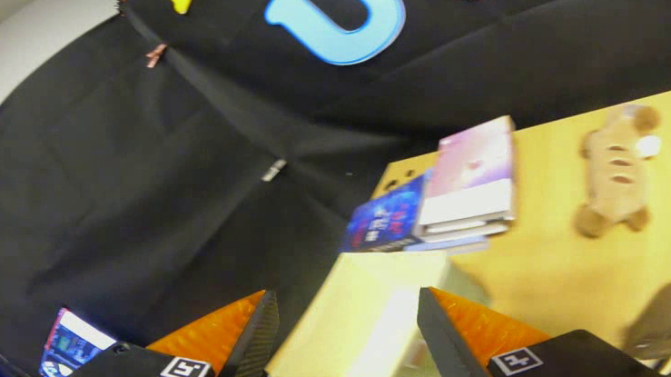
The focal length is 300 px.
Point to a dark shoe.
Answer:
(666, 320)

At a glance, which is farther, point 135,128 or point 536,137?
point 135,128

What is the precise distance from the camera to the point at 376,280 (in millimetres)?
478

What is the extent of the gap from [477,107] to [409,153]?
1.073ft

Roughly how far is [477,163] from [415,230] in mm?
177

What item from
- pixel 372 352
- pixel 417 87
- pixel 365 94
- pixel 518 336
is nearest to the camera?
pixel 518 336

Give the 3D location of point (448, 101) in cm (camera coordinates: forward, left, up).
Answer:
(68.0, -28.4, 24.9)

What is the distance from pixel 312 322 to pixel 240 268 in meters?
0.67

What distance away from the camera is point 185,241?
0.91 m

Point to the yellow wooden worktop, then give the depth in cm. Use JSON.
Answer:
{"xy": [556, 262], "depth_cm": 33.6}

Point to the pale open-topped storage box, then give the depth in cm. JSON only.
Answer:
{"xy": [356, 342], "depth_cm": 44.1}

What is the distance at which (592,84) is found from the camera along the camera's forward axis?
42.6cm

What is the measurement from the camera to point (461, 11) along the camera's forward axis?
462 millimetres

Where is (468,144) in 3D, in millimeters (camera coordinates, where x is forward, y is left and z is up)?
(543, -264, 97)

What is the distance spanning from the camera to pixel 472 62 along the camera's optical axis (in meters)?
0.55

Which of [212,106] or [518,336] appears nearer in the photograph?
[518,336]

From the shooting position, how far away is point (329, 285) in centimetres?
43.2

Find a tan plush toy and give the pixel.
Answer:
(614, 171)

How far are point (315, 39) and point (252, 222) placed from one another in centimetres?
72.8

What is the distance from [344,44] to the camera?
0.66 m

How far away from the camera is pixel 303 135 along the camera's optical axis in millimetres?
1075
